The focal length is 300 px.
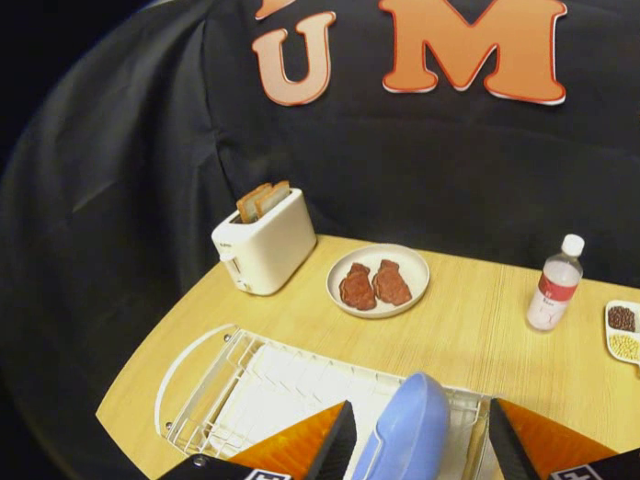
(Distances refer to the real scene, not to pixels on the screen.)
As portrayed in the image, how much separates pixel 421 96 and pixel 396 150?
14.9cm

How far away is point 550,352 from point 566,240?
0.667 ft

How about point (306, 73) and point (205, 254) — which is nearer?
point (306, 73)

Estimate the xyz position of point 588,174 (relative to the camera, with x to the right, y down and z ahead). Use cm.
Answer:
(45.4, -16.3, 36.8)

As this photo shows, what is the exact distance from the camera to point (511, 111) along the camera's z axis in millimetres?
412

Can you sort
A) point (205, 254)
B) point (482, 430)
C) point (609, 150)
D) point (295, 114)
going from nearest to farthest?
point (482, 430)
point (609, 150)
point (295, 114)
point (205, 254)

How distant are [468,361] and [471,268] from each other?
0.235 metres

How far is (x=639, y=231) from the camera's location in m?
0.331

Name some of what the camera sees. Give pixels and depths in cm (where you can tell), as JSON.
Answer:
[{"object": "blue plate", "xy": [400, 459]}, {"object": "white toaster", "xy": [266, 242], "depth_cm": 56.3}, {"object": "plastic bottle", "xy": [554, 284], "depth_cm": 30.3}, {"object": "white wire dish rack", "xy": [237, 381]}]

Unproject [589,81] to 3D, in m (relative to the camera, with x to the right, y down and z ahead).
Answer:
(0.394, -0.345, 0.281)

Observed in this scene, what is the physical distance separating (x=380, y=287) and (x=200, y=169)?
2.572 feet

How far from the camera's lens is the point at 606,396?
0.213 meters

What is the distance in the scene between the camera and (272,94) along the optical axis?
730 mm

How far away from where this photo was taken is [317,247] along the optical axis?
2.350ft

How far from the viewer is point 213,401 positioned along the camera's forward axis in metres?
0.407

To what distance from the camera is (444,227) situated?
63.6 cm

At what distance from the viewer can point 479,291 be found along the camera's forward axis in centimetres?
47.0

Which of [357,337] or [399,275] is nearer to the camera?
[357,337]
